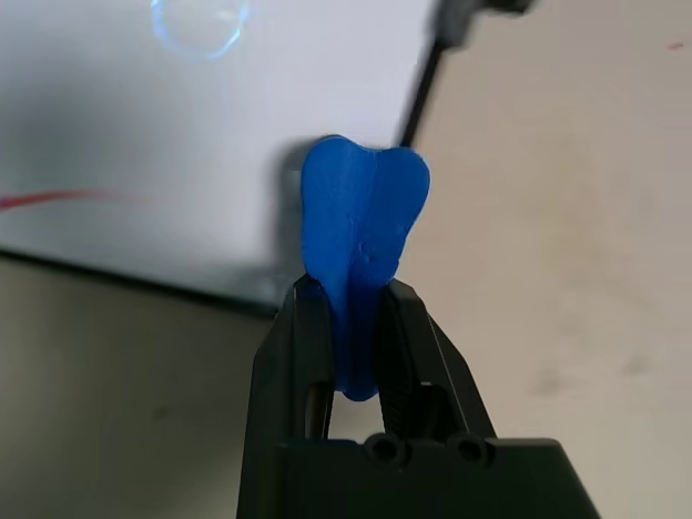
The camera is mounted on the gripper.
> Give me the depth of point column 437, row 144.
About 13.9cm.
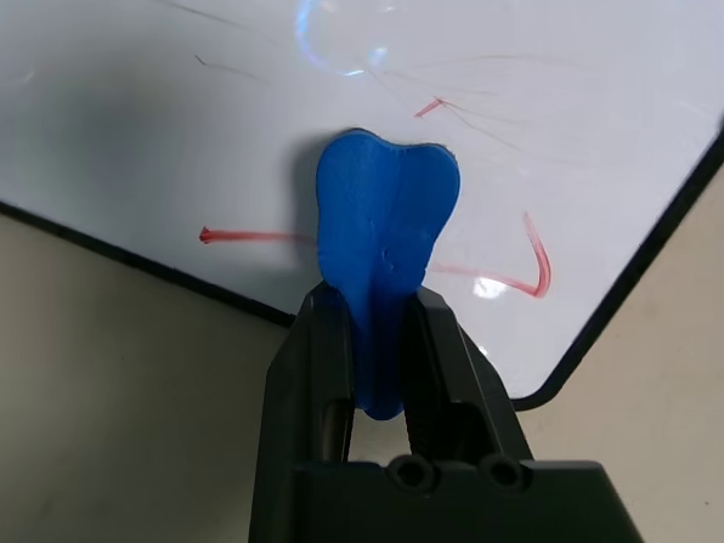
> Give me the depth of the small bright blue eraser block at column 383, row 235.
About 11.9cm.
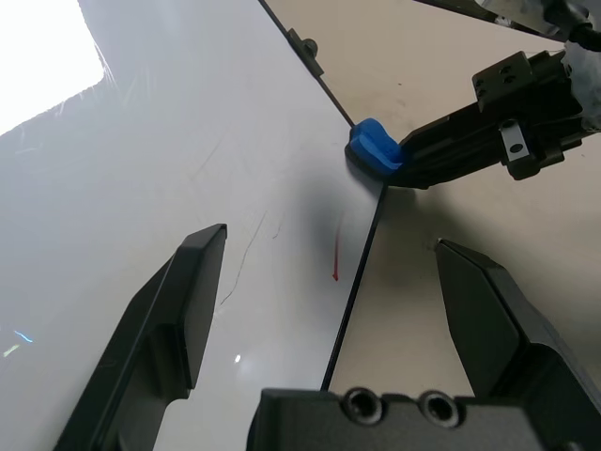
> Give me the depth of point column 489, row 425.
About 5.7cm.
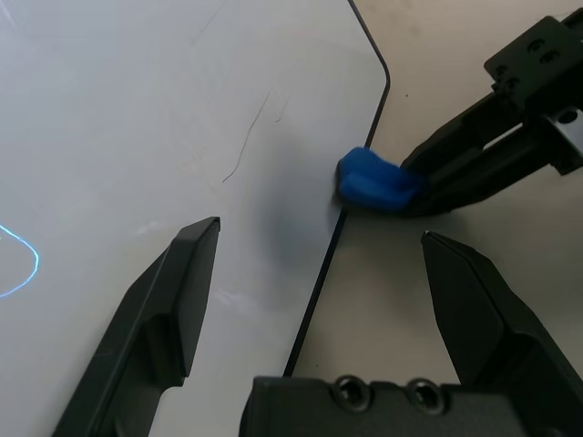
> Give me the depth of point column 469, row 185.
About 17.8cm.
